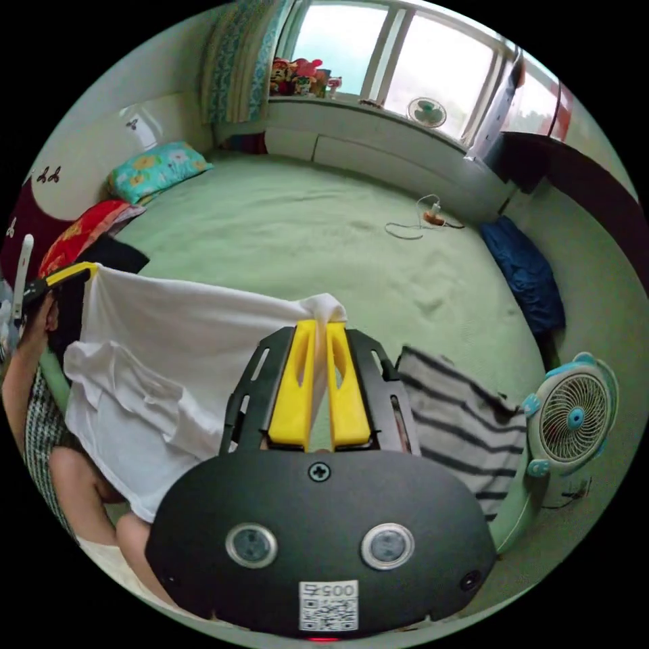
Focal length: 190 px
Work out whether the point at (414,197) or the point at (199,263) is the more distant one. point at (414,197)
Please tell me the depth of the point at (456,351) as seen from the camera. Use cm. 39.6
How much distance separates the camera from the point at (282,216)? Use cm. 57.0
